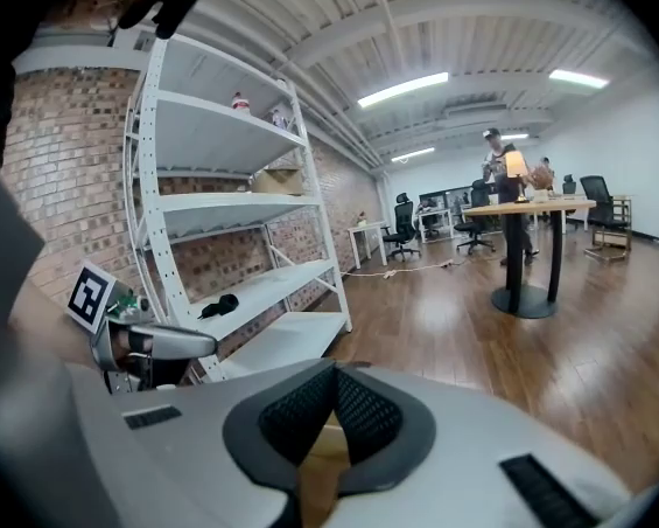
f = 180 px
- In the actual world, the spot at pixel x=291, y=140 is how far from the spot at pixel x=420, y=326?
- 1.496 m
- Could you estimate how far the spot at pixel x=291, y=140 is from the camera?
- 0.948 m
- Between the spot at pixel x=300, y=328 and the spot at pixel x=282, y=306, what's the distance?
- 0.415 m
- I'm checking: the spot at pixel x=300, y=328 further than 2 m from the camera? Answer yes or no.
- no
